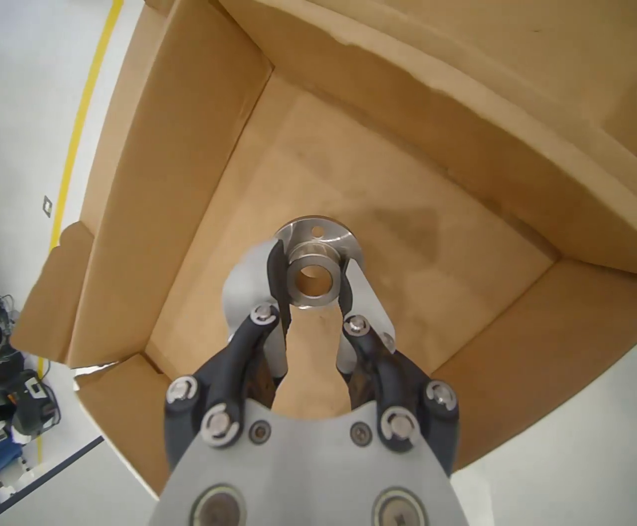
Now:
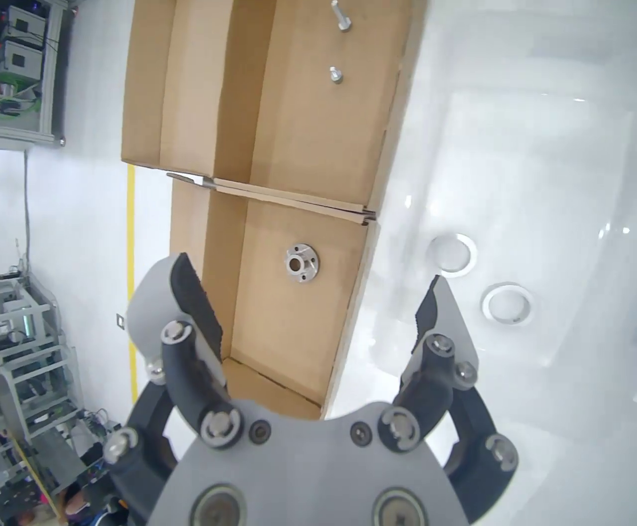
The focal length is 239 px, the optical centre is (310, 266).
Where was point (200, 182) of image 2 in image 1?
out of view
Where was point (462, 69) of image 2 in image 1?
out of view
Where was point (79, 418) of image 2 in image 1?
out of view
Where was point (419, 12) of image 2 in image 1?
out of view
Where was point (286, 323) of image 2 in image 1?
hidden
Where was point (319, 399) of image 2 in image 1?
hidden
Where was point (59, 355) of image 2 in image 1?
out of view
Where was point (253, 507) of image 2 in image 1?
on the gripper
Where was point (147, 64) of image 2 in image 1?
out of view
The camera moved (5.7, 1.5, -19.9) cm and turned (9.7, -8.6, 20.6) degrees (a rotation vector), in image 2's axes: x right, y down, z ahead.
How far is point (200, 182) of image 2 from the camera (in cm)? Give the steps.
Match in image 1: out of view, so can't triangulate
Estimated depth ~ 32.3 cm
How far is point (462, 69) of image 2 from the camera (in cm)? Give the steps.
Match in image 1: out of view, so can't triangulate
Estimated depth ~ 23.7 cm
